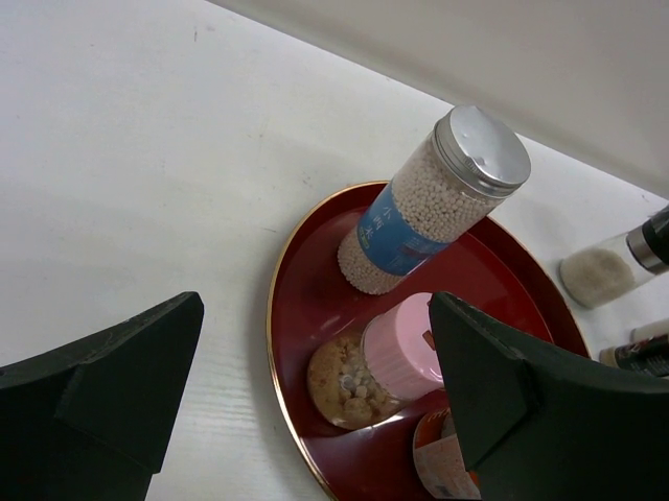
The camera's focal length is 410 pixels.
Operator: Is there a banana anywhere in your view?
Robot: No
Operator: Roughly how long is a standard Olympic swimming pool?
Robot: About 50 metres
Operator: How far is the blue label seen at 393,236 from the pink-capped jar seen at 382,360?
Robot: About 95mm, straight-line.
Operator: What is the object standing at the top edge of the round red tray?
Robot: A clear jar of small beige pellets
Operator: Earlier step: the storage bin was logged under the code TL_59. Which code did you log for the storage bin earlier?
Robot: The storage bin was logged under the code TL_59.
Operator: Camera distance of the pink-capped jar seen at 382,360?
Robot: Its depth is about 201mm.
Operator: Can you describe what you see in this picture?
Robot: Your two dark gripper fingers reach toward a round, dark red tray with a gold rim holding several containers on a white surface, with more containers off to the right.
Operator: What's the depth of the blue label seen at 393,236 in this frame?
Robot: The camera is 268mm from the blue label seen at 393,236.
